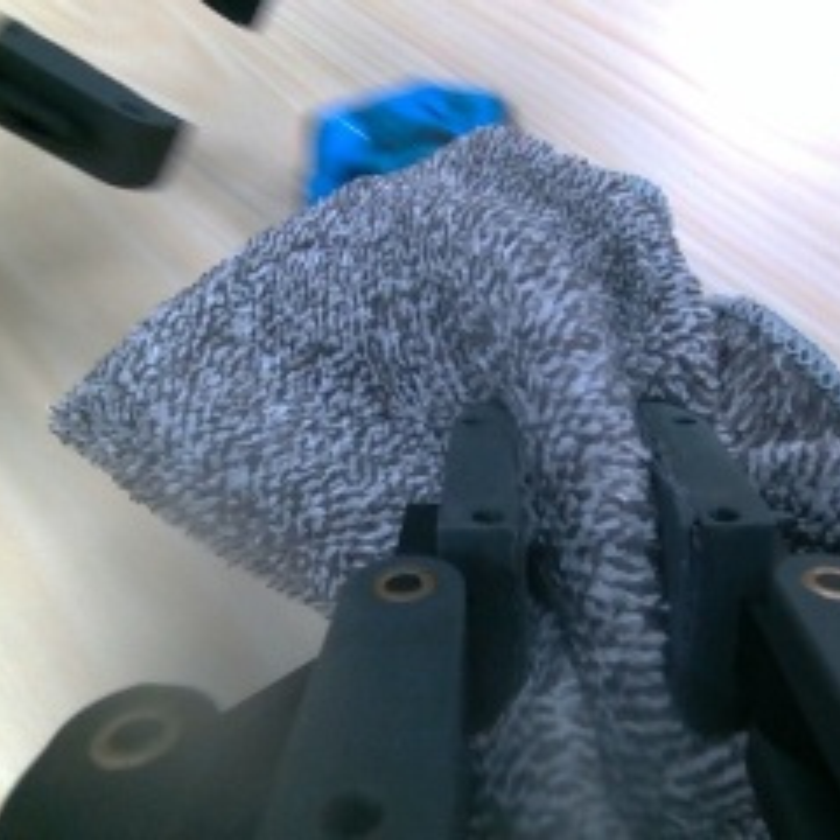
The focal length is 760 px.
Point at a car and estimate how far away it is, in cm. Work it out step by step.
Location: (400, 131)
Opposite edges: (308, 159), (481, 92)
Size in the image = √((481 − 308)² + (159 − 92)²) = 186 px
Real size ≈ 6.0 cm
Distance from the camera = focal length × real size / size in the image = 760 × 6.0 / 186 = 24.5 cm
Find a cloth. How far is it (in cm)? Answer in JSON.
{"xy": [435, 295], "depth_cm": 10.3}
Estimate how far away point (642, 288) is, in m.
0.10
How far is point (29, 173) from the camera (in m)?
0.28
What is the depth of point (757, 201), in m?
0.24
